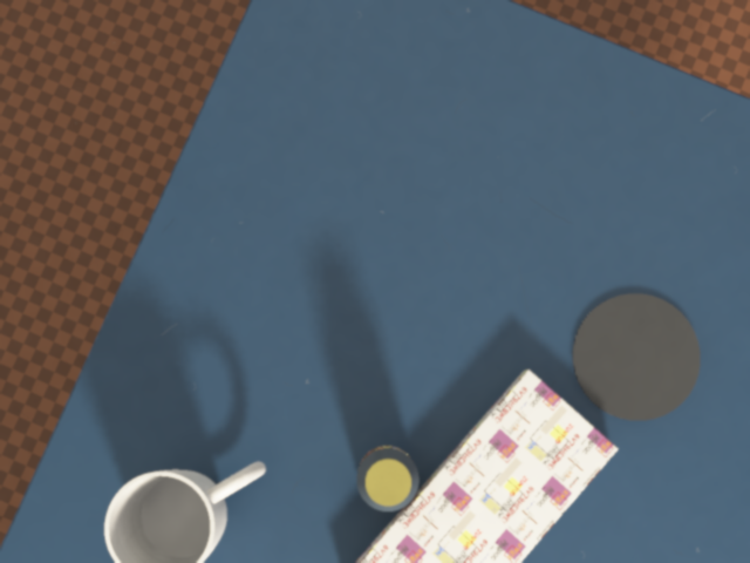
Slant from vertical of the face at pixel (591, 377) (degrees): 90 deg
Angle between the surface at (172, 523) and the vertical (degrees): 90 deg
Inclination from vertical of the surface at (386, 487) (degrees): 90 deg
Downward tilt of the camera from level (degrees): 83 deg
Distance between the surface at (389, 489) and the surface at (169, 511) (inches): 8 in
